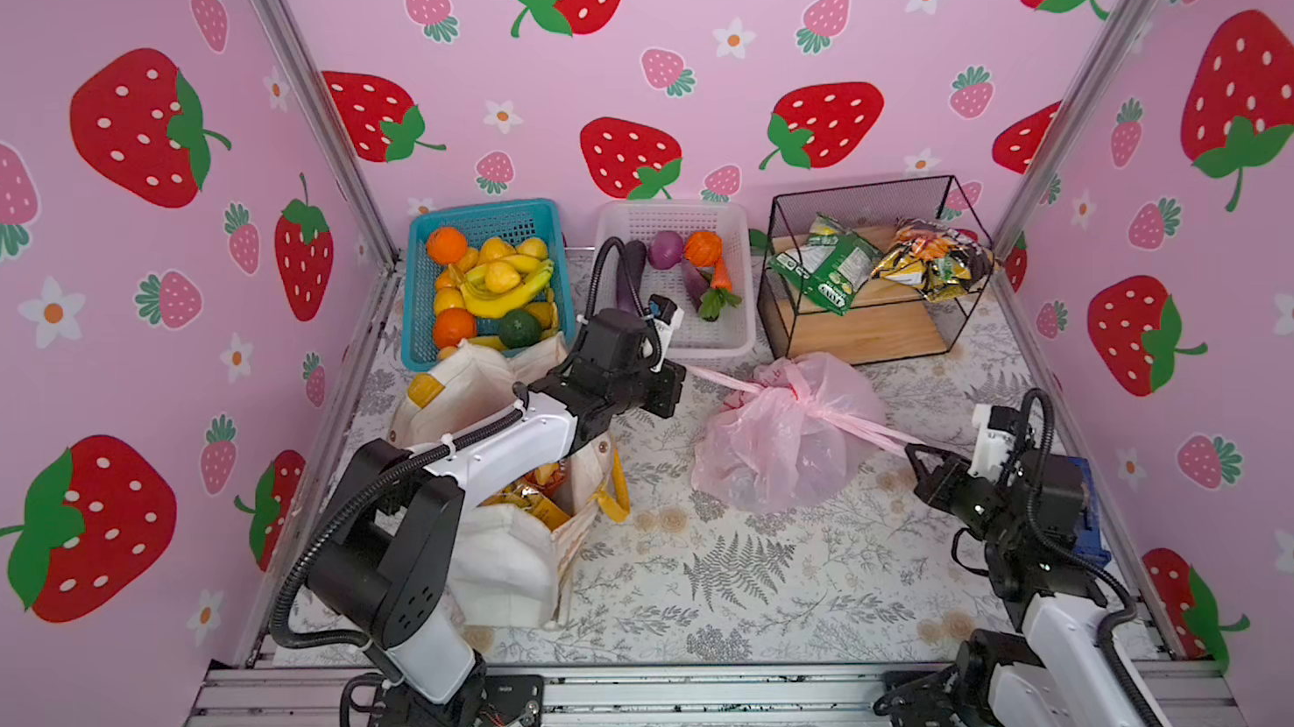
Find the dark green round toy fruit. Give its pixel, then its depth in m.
(517, 328), 1.018 m
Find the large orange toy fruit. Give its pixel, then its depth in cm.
(454, 323), 106.2 cm
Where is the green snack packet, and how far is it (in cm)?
(831, 264), 93.9 cm
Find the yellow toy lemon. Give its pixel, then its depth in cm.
(501, 277), 108.5 cm
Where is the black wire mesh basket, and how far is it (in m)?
(880, 271), 0.907 m
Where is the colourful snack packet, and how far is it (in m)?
(942, 262), 0.924 m
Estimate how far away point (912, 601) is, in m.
0.837
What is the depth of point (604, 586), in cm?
84.8
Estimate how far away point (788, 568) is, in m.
0.865
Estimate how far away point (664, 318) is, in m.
0.800
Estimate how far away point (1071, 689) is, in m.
0.528
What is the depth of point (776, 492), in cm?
83.8
